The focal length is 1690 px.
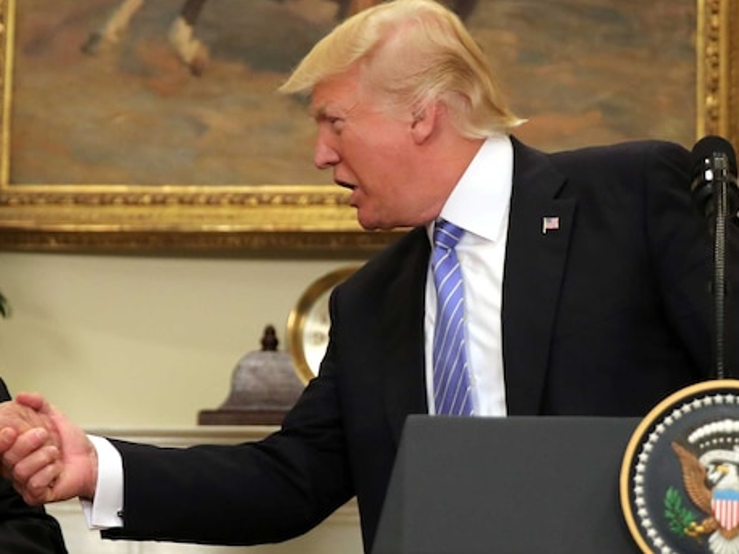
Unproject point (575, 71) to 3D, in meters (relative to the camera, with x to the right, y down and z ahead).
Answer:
(0.73, -0.73, 6.02)

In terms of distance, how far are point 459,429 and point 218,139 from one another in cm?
426

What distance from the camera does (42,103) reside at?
5997mm

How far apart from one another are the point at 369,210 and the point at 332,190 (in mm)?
2868

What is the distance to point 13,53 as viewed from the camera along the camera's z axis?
6.01 meters

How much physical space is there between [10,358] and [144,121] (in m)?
0.97

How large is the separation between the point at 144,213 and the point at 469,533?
4.27 meters

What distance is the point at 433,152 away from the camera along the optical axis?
2999 mm

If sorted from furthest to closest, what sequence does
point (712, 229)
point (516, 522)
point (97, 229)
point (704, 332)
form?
point (97, 229), point (704, 332), point (712, 229), point (516, 522)

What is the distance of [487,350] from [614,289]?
22cm

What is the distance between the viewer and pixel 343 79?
3089 mm

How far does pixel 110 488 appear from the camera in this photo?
9.07ft

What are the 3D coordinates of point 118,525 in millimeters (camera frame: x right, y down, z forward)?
(-412, 408, 2749)

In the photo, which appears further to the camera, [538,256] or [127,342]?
[127,342]

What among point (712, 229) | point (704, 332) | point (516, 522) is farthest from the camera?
point (704, 332)

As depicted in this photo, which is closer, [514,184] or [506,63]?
[514,184]

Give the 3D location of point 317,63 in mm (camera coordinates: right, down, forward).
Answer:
(-95, -391, 3104)

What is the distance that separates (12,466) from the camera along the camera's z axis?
282 centimetres

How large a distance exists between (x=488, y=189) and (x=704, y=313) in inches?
18.6

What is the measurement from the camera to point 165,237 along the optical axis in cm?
588

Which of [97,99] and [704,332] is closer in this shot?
[704,332]

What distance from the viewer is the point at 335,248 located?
5.87m

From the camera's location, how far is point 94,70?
6.03 metres
